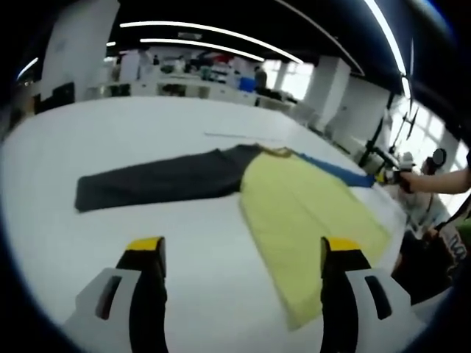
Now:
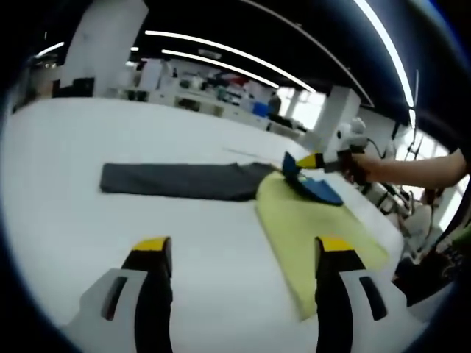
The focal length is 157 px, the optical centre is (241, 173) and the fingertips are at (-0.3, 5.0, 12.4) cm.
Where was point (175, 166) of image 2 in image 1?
[151, 165]
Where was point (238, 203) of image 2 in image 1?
[222, 198]
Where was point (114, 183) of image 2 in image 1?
[90, 199]
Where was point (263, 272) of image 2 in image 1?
[251, 274]
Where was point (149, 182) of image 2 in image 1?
[126, 191]
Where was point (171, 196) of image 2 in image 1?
[149, 203]
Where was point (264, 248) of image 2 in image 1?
[250, 247]
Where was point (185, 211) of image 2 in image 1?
[163, 218]
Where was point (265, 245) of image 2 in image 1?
[250, 244]
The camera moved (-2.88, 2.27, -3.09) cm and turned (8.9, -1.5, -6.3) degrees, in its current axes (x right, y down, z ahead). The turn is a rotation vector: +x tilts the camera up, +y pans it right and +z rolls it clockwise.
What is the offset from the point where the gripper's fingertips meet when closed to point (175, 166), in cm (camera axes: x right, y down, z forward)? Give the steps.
Same point in image 1: (151, 165)
Lens distortion: too large to triangulate
Depth by eye ≈ 30.9 cm
Right of the camera ≈ -14.0 cm
Down from the camera ≈ -1.4 cm
From the fingertips = (right, down, depth) - fingertips = (-14.0, -1.4, 30.9) - (-0.3, 5.0, 12.4) = (-13.7, -6.4, 18.5) cm
Between the fingers? no
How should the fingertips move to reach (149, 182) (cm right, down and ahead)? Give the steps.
Same point in image 1: (126, 191)
Lens distortion: too large to triangulate
Depth by eye ≈ 23.4 cm
Right of the camera ≈ -15.9 cm
Down from the camera ≈ 1.6 cm
From the fingertips = (right, down, depth) - fingertips = (-15.9, 1.6, 23.4) - (-0.3, 5.0, 12.4) = (-15.6, -3.4, 11.0) cm
Between the fingers? no
